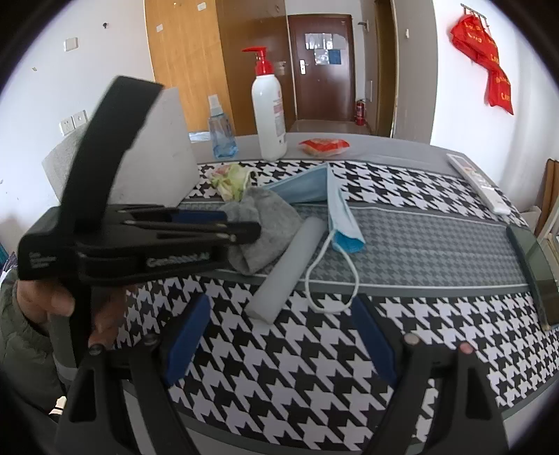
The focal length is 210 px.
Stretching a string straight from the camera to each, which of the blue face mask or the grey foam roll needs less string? the grey foam roll
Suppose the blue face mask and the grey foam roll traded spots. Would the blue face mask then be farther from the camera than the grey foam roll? no
